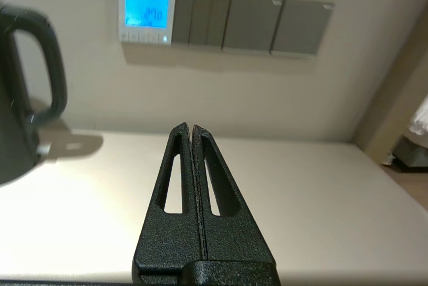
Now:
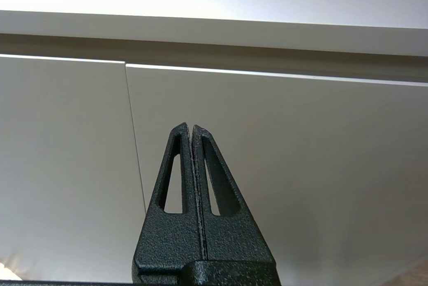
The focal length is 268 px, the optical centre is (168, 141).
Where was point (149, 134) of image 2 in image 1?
out of view
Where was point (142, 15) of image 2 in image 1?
[86, 274]
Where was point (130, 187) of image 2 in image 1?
out of view
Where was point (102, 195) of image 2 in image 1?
out of view
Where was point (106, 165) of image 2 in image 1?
out of view
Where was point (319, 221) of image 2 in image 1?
out of view
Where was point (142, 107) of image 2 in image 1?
out of view
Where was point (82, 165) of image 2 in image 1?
out of view
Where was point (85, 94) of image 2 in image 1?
out of view
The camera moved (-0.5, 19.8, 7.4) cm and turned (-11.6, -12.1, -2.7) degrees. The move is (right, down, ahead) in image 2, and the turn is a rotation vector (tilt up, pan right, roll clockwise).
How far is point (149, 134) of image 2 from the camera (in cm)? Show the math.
In image 1: out of view, so can't triangulate
Estimated depth ≈ 34.2 cm
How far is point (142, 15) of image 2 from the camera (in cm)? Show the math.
In image 1: (86, 274)
Lens distortion: small
Without the rotation = (86, 274) rotated by (11.6, 12.1, 2.7) degrees = (144, 206)
Disparity in y = 206 - 15 = 191 px
Pixels from centre = 206 - 141 = 65 px
Depth = (focal length · move down - pixels from centre · move ahead) / disparity = (268 · 19.8 - 65 · 7.4) / 191 = (5306.4 - 481) / 191 = 4825.4 / 191 = 25.3 cm
